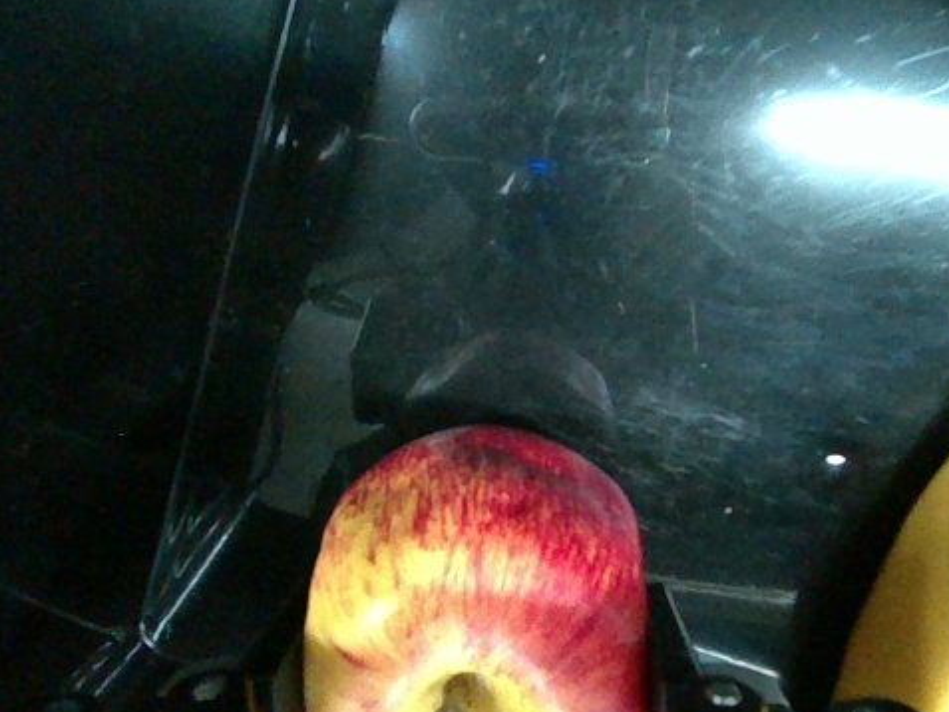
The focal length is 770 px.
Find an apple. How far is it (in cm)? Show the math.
Pixel: (474, 627)
Opposite edges: (307, 623), (645, 623)
Size in the image = 645 - 307 = 338 px
Real size ≈ 5.9 cm
Distance = focal length · real size / size in the image = 770 · 5.9 / 338 = 13.4 cm
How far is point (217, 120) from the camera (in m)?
0.166
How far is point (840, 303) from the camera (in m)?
0.172
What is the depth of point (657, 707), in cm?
12.8
